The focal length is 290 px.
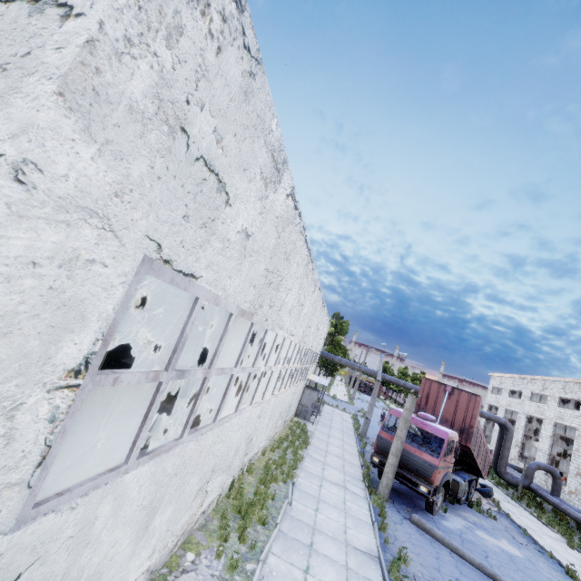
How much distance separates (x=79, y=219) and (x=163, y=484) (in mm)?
4481

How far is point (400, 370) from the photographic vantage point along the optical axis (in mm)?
74625

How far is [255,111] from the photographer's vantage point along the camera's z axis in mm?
3793

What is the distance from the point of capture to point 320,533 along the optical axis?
867 cm

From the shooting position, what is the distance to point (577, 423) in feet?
86.1

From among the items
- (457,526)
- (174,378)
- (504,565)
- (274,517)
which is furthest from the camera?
(457,526)

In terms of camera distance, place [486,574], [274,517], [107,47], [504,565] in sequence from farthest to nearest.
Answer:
[504,565] → [486,574] → [274,517] → [107,47]

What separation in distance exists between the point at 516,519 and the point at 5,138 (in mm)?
25792

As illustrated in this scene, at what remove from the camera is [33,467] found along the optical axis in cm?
234

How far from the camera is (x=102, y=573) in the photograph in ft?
12.4

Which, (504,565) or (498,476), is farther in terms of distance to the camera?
(498,476)

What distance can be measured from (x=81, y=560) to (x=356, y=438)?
2146 cm

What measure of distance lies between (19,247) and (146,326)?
15415 mm

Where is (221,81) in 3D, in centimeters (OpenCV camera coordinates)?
(-72, -216, 300)

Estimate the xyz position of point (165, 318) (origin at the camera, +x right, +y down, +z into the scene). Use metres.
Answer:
(-7.22, 1.60, 16.80)

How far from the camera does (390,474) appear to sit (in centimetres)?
1280

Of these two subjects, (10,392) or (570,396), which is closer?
(10,392)

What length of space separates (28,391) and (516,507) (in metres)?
28.4

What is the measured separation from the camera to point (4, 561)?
235cm

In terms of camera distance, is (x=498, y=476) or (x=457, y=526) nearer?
(x=457, y=526)

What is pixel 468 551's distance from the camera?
36.2 ft

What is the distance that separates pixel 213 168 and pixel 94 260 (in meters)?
1.70

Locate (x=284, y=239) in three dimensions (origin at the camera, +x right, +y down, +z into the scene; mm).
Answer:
(-134, -1161, 6574)
